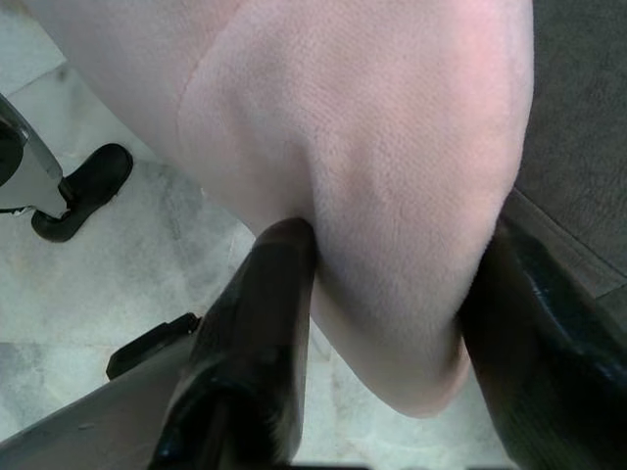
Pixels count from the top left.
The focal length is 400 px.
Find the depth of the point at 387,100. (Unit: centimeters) 6.5 centimeters from the camera.
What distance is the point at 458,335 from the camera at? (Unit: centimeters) Approximately 7.5 centimeters.
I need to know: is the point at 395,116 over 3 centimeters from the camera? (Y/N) Y.
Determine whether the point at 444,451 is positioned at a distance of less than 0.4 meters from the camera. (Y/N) N.
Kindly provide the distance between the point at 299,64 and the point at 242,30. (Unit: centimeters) Best guess: 1.5 centimeters.
